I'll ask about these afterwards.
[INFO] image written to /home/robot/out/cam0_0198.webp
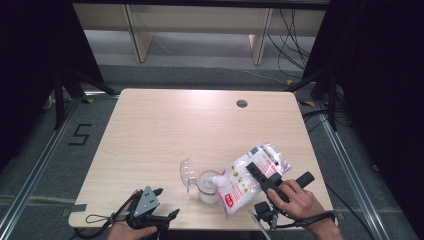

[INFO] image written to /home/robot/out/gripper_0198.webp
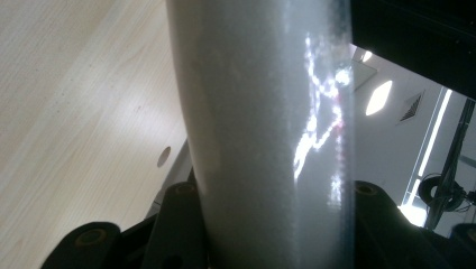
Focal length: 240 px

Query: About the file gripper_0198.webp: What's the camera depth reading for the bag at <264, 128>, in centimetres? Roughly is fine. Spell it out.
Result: six centimetres
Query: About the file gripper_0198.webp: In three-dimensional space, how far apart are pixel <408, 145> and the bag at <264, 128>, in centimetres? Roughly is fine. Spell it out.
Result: three hundred fifty centimetres
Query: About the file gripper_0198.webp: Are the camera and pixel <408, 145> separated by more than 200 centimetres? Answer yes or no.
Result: yes
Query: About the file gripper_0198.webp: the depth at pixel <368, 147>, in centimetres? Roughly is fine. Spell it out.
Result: three hundred twenty-five centimetres
